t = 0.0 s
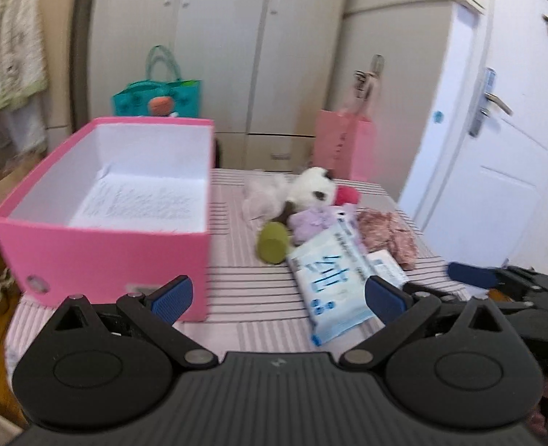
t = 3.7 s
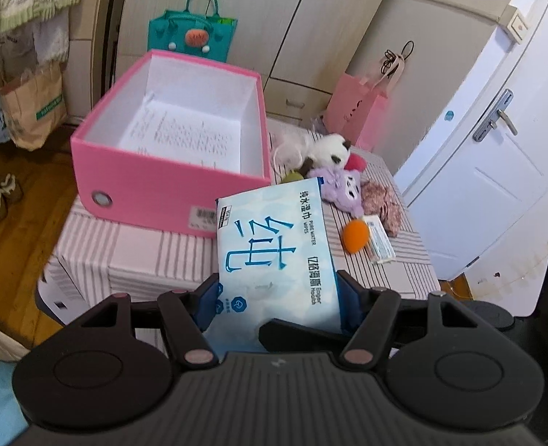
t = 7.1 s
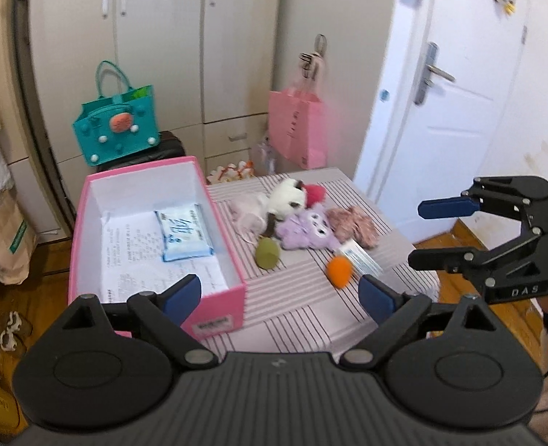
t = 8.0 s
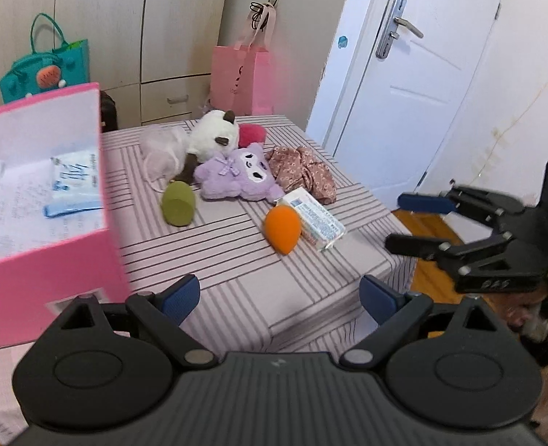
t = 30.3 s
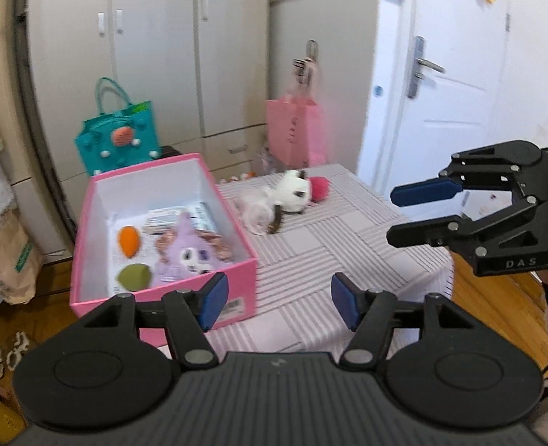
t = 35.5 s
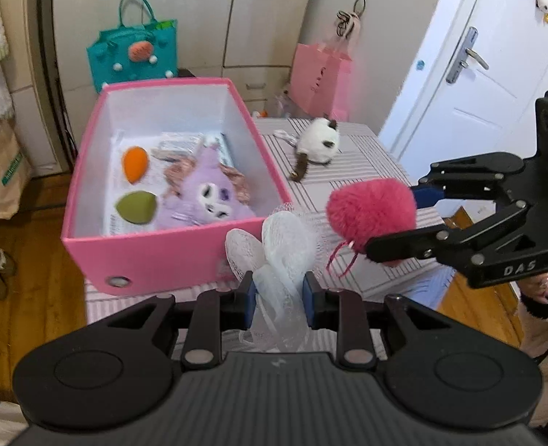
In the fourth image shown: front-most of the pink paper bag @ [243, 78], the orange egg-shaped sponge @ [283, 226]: the orange egg-shaped sponge
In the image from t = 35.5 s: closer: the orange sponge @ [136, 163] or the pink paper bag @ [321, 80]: the orange sponge
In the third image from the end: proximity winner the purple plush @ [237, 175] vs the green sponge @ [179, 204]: the green sponge
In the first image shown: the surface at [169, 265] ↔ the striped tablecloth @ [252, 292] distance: 4.8 in
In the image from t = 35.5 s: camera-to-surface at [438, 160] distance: 39.0 in
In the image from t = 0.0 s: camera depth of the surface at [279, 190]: 15.3 in
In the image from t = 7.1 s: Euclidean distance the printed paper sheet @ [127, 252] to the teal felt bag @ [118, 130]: 22.6 in
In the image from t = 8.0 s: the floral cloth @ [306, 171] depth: 14.1 in
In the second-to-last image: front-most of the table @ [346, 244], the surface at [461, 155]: the surface at [461, 155]
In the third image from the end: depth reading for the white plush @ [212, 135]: 13.5 in
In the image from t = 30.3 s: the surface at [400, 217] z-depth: 21.0 in
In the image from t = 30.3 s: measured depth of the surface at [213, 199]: 16.3 in
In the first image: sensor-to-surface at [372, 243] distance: 13.9 in
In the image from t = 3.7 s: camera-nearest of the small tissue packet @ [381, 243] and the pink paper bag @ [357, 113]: the small tissue packet
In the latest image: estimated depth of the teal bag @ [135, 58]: 25.9 in
